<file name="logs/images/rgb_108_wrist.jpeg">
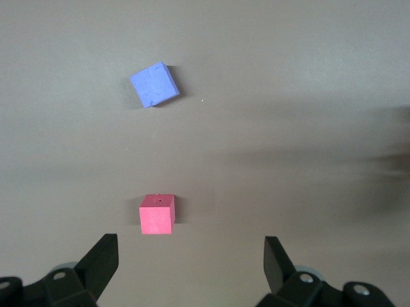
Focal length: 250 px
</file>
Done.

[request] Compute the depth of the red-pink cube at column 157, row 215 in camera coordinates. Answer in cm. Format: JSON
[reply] {"result_cm": 47.9}
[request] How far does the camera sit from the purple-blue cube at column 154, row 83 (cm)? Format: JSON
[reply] {"result_cm": 41.9}
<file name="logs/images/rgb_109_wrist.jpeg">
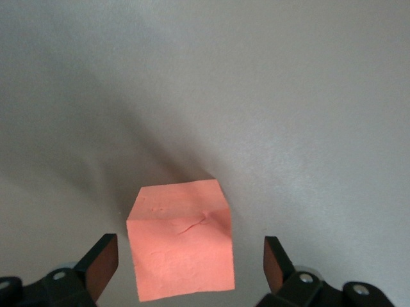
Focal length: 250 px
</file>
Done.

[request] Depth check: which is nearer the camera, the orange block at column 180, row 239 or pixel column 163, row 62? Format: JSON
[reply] {"result": "orange block at column 180, row 239"}
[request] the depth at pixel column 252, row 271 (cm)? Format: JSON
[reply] {"result_cm": 21.9}
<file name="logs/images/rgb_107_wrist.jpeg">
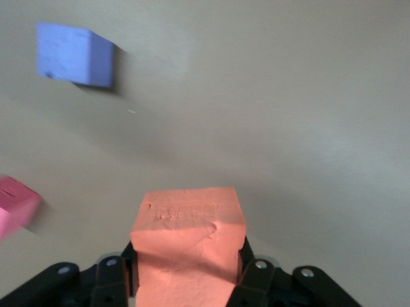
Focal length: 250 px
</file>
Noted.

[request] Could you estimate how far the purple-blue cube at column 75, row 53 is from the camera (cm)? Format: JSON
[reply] {"result_cm": 27.7}
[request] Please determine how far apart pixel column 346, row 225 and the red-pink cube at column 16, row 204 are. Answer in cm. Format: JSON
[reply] {"result_cm": 47.5}
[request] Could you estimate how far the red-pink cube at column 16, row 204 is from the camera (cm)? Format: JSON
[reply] {"result_cm": 34.9}
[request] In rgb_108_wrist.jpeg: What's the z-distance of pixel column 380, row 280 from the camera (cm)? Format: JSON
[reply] {"result_cm": 59.1}
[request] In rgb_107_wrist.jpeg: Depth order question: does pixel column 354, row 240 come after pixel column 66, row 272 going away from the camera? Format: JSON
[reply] {"result": true}
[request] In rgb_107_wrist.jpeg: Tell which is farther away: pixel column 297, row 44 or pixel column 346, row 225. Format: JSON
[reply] {"result": "pixel column 346, row 225"}
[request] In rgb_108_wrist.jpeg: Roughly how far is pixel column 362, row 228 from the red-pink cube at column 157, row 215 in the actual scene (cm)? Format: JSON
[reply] {"result_cm": 45.6}
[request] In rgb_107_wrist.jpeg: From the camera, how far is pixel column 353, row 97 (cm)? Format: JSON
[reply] {"result_cm": 31.8}
